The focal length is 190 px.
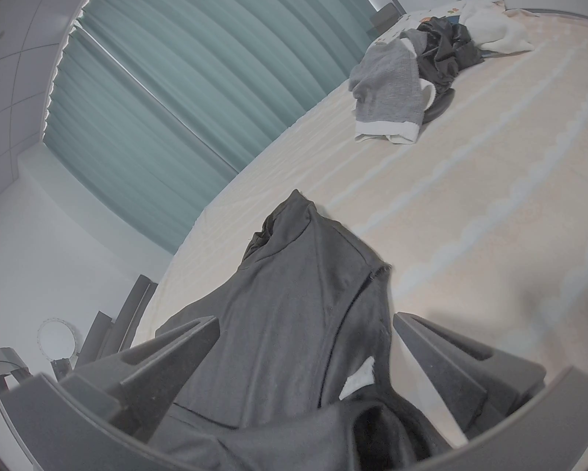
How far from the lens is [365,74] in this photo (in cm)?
25.4

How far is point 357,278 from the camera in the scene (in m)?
0.16

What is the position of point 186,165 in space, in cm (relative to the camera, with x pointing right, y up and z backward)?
(-99.2, 62.6, -154.2)

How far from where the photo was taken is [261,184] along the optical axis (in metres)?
0.62

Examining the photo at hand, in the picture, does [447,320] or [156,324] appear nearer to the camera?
[447,320]

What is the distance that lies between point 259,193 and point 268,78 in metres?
1.14

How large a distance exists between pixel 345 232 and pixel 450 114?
0.753 ft

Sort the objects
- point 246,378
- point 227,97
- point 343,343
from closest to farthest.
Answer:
point 343,343, point 246,378, point 227,97

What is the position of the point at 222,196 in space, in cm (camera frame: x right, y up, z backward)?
(-45.7, 24.4, -115.8)

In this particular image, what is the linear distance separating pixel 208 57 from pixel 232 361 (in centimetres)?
173.3

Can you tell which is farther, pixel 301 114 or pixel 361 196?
pixel 301 114

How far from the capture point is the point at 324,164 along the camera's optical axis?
0.36 m

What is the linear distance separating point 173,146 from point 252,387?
1866 millimetres

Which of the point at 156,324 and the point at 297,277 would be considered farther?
the point at 156,324

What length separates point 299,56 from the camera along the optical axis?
100.7cm

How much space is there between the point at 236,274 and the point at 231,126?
144.3 cm

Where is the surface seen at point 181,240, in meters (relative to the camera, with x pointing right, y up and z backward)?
(-1.379, -0.072, -2.156)

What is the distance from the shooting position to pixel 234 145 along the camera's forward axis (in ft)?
4.76

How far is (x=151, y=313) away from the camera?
2.328ft

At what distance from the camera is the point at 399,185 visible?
0.19 meters

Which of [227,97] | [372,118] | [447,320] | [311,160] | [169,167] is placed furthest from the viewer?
[169,167]

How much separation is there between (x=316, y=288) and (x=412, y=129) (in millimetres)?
235

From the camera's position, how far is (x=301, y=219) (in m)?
0.27
